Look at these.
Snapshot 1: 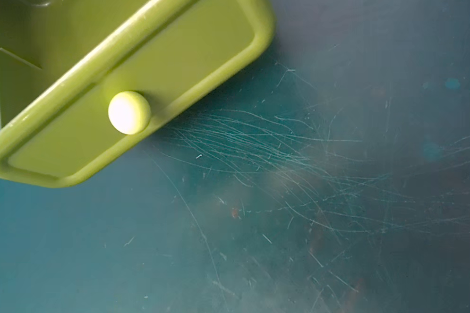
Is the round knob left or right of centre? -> left
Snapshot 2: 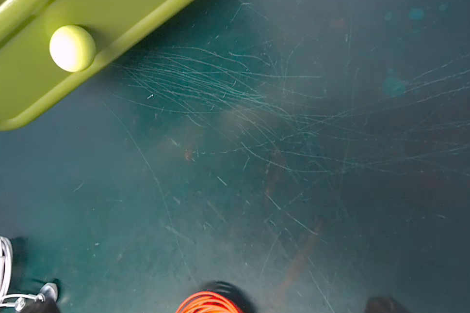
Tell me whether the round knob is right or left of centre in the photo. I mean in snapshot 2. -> left
